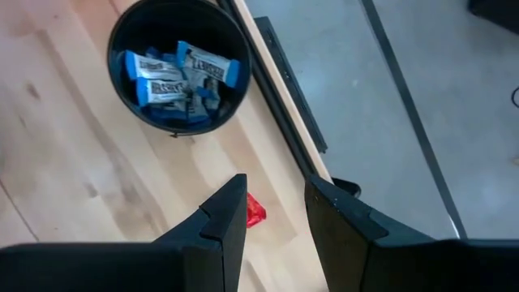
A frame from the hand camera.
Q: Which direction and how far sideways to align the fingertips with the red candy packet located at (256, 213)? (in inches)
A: 0.5 inches to the left.
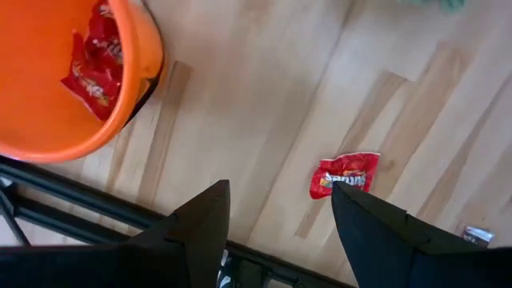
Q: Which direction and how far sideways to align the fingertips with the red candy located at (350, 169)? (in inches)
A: 3.9 inches to the right.
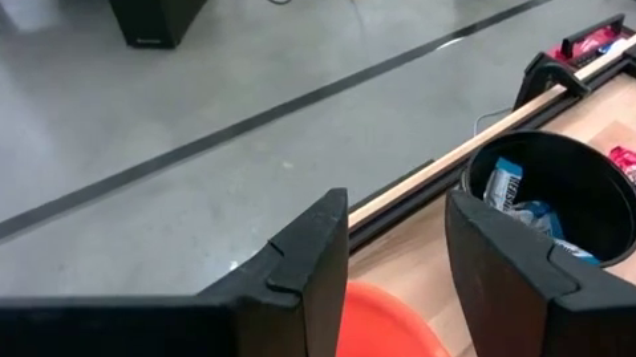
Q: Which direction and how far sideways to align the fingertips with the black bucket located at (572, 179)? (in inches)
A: 7.9 inches to the right.
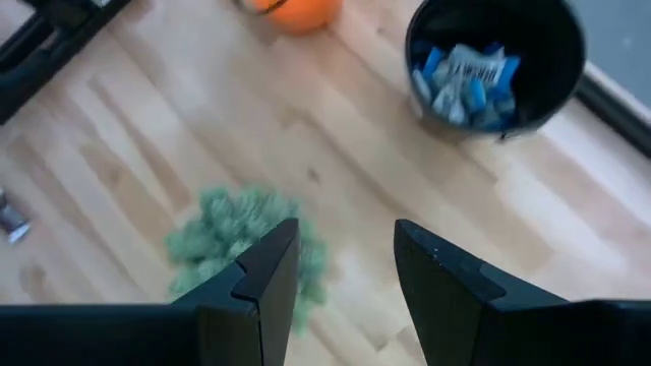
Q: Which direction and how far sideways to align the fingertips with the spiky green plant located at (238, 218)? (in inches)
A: 3.4 inches to the left.
